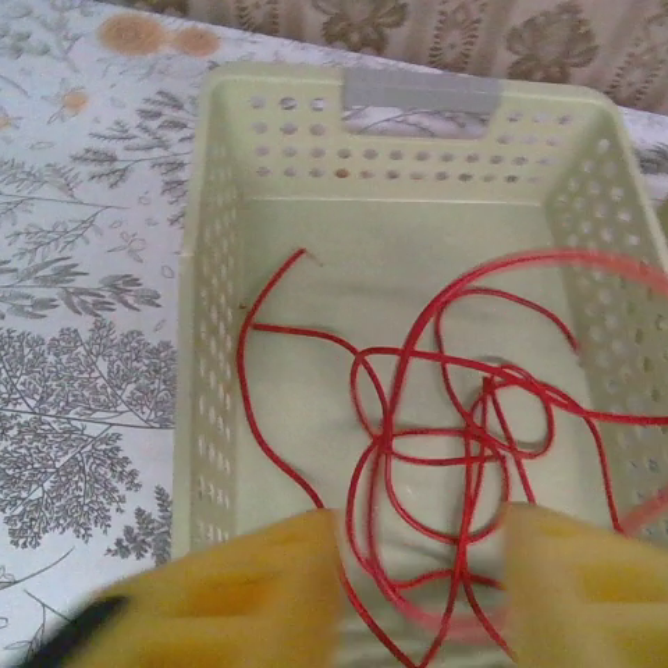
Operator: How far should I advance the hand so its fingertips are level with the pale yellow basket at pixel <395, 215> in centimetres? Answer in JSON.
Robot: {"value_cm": 26}
